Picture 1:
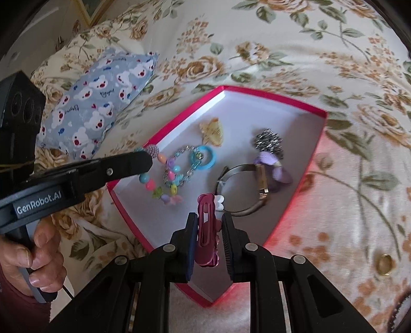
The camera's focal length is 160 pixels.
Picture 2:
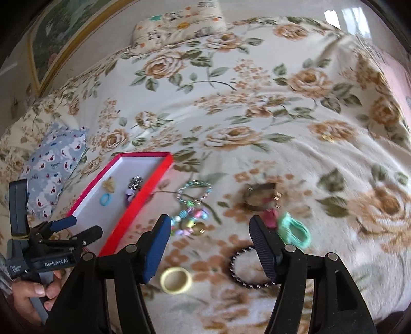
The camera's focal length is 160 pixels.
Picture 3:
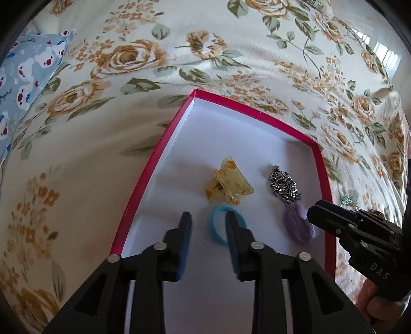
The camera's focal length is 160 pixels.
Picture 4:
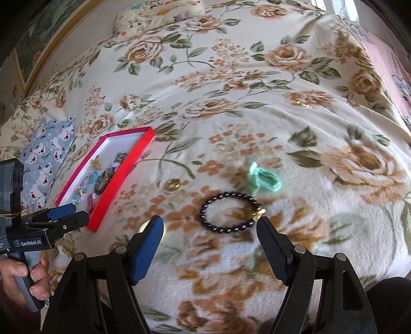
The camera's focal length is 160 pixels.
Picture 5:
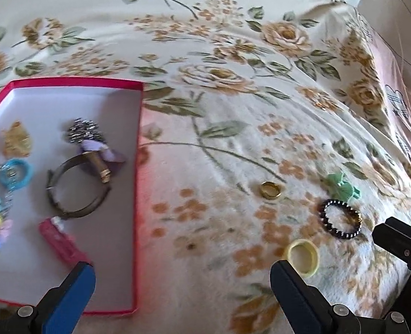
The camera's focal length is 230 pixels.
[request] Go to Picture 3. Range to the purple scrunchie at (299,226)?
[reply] 14.5 cm.
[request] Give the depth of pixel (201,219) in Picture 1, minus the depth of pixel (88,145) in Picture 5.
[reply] -8.8 cm.
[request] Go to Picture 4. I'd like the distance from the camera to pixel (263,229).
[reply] 9.6 cm.
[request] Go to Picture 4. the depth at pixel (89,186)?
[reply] 31.6 cm.
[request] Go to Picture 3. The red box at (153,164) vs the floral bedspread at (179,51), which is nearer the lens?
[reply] The red box.
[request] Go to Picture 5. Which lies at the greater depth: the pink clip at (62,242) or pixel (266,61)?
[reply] Pixel (266,61).
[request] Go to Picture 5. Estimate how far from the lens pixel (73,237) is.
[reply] 15.3 cm.
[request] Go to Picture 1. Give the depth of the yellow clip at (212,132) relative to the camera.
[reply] 22.1 cm.
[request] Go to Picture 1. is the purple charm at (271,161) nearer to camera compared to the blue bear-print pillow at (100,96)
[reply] Yes.
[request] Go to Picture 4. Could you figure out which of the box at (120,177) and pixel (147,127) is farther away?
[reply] Pixel (147,127).
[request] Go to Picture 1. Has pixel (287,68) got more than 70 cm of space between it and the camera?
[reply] No.
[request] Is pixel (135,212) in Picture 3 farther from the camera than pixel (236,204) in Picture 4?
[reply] No.
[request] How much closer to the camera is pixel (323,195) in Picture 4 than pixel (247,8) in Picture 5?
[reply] 40.4 cm.
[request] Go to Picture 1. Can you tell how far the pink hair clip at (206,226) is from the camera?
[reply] 10.9 cm.
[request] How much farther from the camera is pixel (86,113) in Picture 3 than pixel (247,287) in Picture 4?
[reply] 7.7 cm.
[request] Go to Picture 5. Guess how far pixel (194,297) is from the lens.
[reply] 14.7 cm.
